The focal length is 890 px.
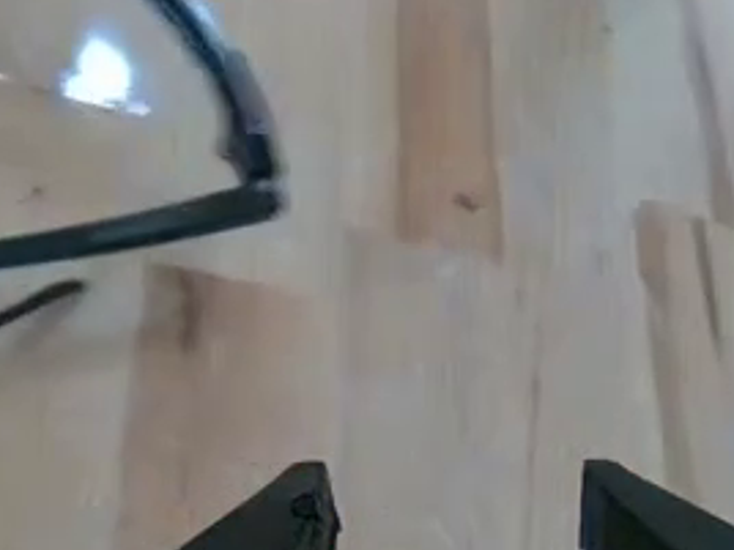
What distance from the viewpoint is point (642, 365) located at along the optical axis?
23.1 cm

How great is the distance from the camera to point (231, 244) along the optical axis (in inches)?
7.72

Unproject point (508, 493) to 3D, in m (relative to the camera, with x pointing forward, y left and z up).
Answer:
(0.196, -0.032, -0.049)

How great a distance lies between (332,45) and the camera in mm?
236

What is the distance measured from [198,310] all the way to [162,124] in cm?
4.6

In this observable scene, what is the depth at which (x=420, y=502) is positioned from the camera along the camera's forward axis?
186 millimetres

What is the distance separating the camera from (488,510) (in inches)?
7.55

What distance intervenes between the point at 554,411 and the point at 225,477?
8.4 cm

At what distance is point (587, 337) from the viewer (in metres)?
0.227

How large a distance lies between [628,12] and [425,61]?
92mm

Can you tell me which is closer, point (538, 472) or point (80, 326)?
point (80, 326)

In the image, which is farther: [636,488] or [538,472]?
[538,472]

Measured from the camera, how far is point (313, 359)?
0.191 meters

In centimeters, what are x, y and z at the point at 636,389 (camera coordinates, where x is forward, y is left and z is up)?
(22.6, -7.0, -3.0)

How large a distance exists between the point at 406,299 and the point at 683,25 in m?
0.168

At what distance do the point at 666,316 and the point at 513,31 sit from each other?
0.314 ft

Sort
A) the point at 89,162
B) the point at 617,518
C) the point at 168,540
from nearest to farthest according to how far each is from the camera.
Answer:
the point at 617,518 < the point at 168,540 < the point at 89,162

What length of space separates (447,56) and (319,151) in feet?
0.188

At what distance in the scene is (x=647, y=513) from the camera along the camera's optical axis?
0.282ft

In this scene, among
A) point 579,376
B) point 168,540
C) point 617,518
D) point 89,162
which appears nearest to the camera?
point 617,518

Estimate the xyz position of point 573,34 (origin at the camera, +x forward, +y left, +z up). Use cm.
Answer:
(28.1, -6.4, 7.4)

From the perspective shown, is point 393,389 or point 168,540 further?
point 393,389

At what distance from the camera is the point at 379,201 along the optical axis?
0.219m
